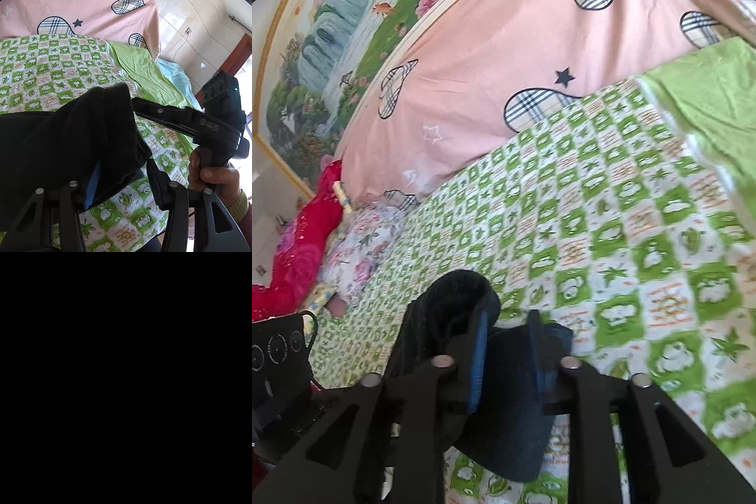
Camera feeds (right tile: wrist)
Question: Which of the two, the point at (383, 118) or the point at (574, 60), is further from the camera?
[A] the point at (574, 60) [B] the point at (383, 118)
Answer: B

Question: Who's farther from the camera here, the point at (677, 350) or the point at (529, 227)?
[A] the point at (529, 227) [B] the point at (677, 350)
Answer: A

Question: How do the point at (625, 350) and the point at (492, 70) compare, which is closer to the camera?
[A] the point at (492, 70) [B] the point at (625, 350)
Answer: B

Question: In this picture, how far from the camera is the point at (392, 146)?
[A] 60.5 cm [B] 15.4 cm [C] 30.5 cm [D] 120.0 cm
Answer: A

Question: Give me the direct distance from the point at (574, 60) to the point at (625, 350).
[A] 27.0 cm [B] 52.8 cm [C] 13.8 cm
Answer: B

